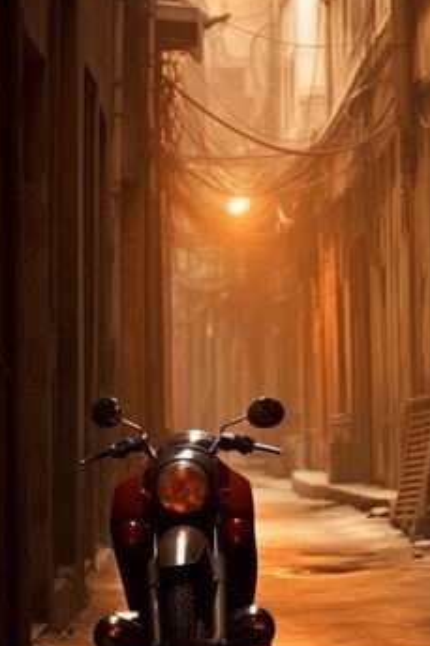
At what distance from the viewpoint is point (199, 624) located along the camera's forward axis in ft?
26.4

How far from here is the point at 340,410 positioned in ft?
107

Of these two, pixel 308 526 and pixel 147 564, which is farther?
pixel 308 526

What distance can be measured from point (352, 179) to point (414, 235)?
7.16m

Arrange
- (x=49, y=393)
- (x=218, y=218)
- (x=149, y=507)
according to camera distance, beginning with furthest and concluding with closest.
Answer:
1. (x=218, y=218)
2. (x=49, y=393)
3. (x=149, y=507)

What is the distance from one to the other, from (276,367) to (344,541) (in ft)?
92.6

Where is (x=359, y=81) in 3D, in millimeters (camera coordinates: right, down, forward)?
(1684, -2808, 28310)

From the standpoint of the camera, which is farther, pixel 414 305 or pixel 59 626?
pixel 414 305

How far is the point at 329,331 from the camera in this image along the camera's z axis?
34239 mm

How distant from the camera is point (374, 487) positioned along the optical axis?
28.3m

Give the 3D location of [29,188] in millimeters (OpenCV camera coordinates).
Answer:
(-877, -633, 11498)

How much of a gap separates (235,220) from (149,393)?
41.5ft

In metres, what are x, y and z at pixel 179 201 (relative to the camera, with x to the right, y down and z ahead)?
(-0.50, -1.70, 34.08)

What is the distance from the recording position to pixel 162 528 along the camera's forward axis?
27.9 feet

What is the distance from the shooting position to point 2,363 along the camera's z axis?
876 cm

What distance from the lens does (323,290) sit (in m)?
35.3

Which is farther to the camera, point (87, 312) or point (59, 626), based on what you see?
point (87, 312)

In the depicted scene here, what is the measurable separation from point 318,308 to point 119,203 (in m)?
14.9

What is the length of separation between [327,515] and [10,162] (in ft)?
57.9

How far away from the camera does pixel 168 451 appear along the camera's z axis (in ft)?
28.3

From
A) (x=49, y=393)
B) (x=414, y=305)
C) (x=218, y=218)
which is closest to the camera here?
(x=49, y=393)

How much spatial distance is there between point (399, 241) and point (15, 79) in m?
16.0

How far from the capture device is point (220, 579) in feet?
27.2
